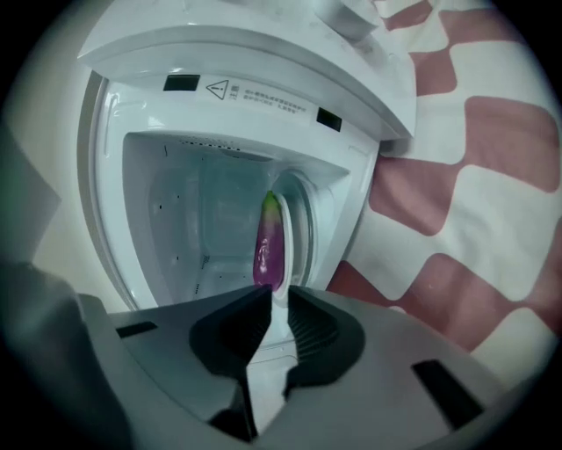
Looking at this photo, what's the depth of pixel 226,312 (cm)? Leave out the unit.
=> 6.1
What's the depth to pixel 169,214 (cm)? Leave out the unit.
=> 17.5
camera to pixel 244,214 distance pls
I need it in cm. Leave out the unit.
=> 35.1
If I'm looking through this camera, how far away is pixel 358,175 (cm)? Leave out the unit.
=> 11.0
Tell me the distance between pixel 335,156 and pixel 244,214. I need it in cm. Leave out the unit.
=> 29.4
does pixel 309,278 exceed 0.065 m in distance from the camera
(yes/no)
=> yes
